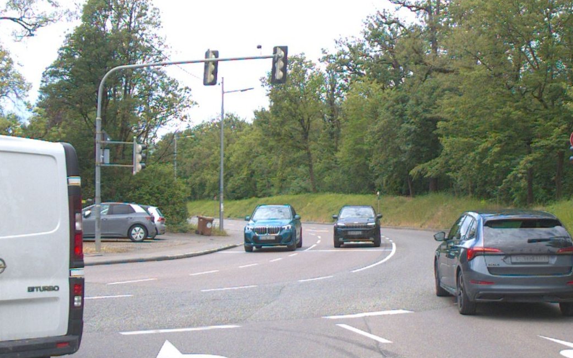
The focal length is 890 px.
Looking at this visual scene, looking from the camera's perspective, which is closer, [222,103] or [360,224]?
[360,224]

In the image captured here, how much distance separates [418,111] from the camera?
218 feet

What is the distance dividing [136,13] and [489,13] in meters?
17.8

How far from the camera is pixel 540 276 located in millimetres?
11687

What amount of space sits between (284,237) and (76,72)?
61.9 feet

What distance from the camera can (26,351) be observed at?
6478mm

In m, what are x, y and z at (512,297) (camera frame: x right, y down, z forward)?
(3.00, 1.49, 11.70)

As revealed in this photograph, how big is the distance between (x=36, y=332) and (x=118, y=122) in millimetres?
43037

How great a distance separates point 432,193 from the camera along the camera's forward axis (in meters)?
66.8

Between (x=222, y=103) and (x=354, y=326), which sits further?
(x=222, y=103)

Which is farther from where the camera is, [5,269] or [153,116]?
[153,116]

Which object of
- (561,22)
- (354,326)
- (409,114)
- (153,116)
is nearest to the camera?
(354,326)

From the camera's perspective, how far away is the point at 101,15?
154 feet

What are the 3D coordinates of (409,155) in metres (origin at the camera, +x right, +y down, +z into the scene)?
(9.38, -1.70, 67.82)

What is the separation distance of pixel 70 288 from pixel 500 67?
45370mm

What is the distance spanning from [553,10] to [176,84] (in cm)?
2060

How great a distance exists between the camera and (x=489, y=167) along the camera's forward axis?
43.7 metres

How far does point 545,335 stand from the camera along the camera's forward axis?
1045cm

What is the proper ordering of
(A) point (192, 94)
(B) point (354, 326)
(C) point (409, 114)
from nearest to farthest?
(B) point (354, 326) < (A) point (192, 94) < (C) point (409, 114)

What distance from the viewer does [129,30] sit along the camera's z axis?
4695 centimetres

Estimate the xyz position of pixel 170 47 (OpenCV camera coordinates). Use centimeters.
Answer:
(-613, -664, 4765)

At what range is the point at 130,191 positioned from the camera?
4817 centimetres

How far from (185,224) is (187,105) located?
21.2ft
